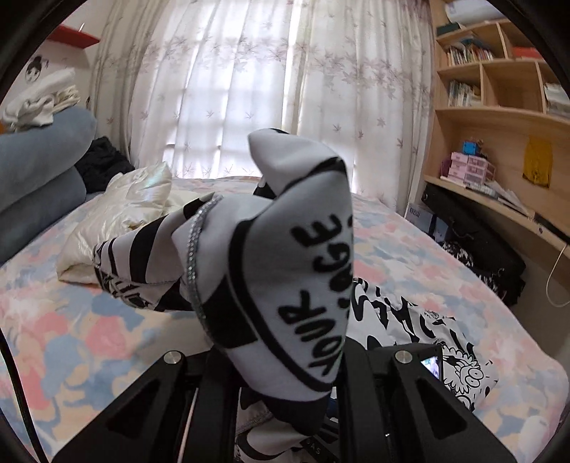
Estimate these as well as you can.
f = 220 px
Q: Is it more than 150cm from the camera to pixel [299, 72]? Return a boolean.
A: false
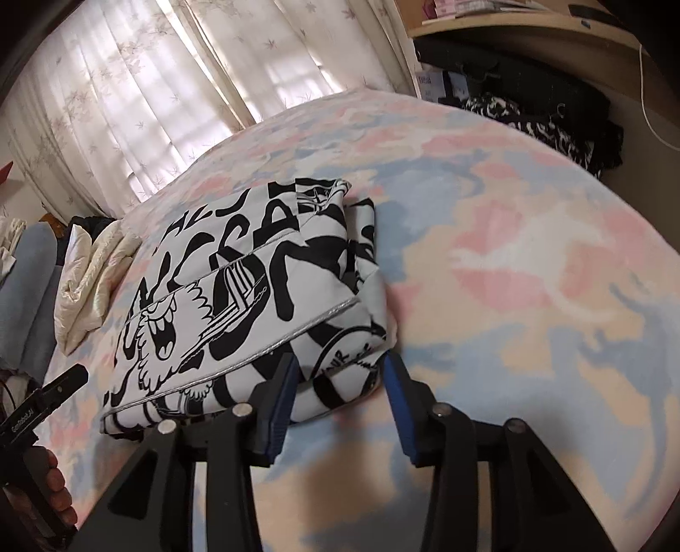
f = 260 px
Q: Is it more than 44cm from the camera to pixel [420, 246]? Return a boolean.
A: false
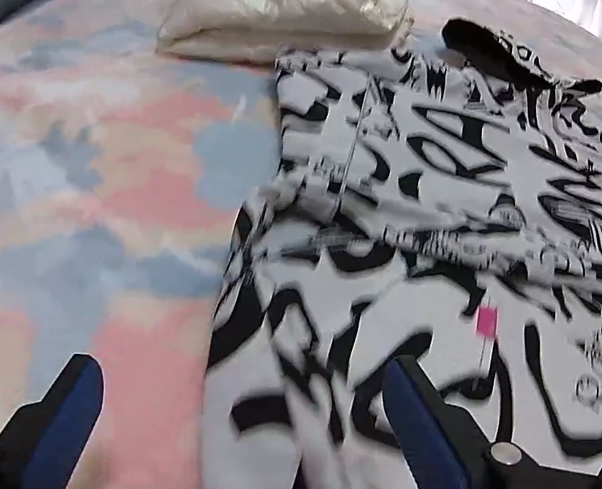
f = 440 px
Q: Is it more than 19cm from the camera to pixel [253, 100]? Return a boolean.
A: true
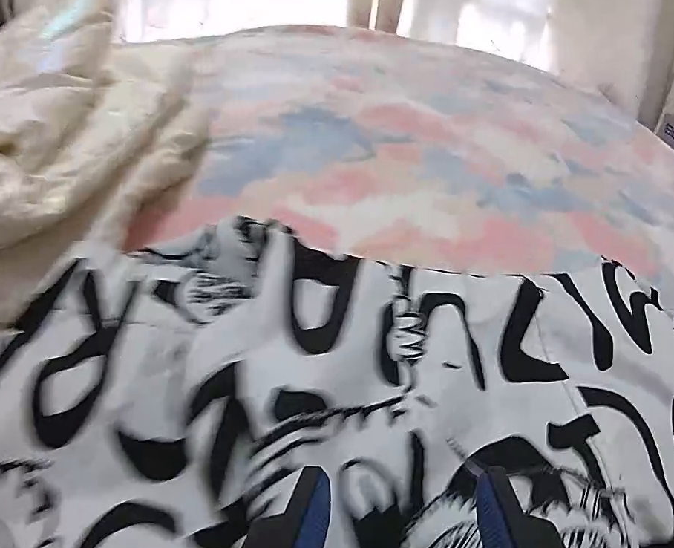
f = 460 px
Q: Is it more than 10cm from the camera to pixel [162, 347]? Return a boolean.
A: true
